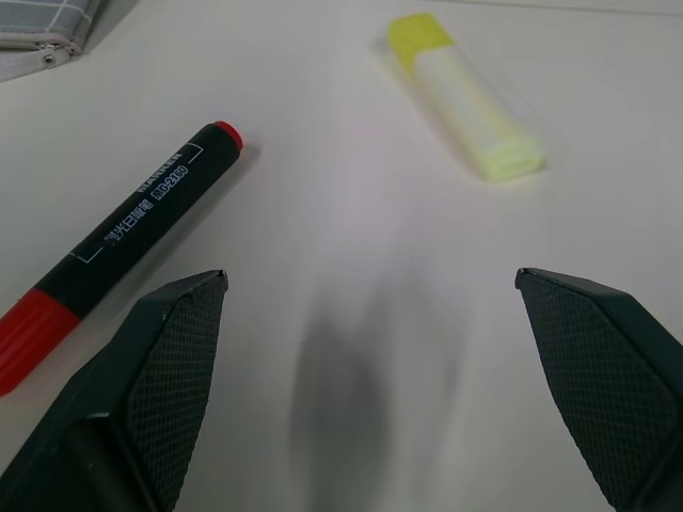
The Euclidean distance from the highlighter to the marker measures 16 centimetres.
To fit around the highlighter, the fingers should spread 3 centimetres.
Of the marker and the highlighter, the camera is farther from the highlighter.
